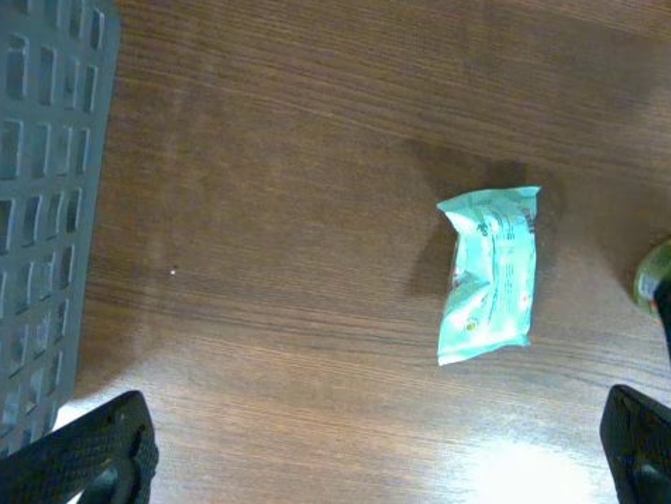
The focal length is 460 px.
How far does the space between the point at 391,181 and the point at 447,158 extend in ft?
0.146

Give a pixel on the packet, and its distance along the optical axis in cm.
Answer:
(488,273), 29.7 cm

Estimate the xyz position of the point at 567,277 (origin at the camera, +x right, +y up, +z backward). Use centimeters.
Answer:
(18.1, -2.0, -34.1)

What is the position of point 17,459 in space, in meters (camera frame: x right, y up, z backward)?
(-0.047, -0.031, -0.072)

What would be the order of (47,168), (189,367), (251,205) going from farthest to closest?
(189,367) → (251,205) → (47,168)

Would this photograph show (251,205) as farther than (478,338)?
Yes

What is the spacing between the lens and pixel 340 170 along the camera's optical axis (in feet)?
1.103

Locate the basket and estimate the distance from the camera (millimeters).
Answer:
(13, 209), 250 millimeters

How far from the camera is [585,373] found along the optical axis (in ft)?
1.158

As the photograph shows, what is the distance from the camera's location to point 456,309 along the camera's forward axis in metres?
0.311

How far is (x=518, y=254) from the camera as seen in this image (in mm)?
292

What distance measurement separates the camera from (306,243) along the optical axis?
34.7 centimetres

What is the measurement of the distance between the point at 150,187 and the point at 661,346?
418mm

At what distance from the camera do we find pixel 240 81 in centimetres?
33.0

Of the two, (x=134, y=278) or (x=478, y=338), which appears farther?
(x=134, y=278)

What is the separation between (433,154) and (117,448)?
28.7 cm

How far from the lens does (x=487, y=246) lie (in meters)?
0.290

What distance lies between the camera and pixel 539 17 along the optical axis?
31.0 cm

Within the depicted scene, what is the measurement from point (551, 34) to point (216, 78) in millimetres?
240
